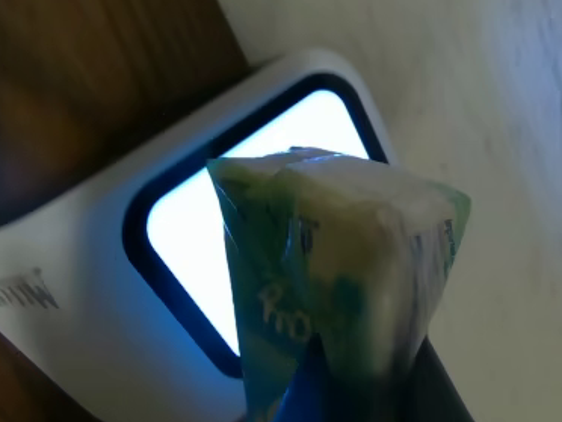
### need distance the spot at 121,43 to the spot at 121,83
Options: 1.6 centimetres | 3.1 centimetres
1.6 centimetres

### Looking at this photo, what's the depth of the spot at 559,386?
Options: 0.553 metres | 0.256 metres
0.256 metres

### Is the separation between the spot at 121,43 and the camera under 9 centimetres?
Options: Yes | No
No

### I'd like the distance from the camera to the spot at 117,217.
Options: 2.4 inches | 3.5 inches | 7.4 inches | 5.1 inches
5.1 inches

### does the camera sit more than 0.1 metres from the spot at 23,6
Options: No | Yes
Yes

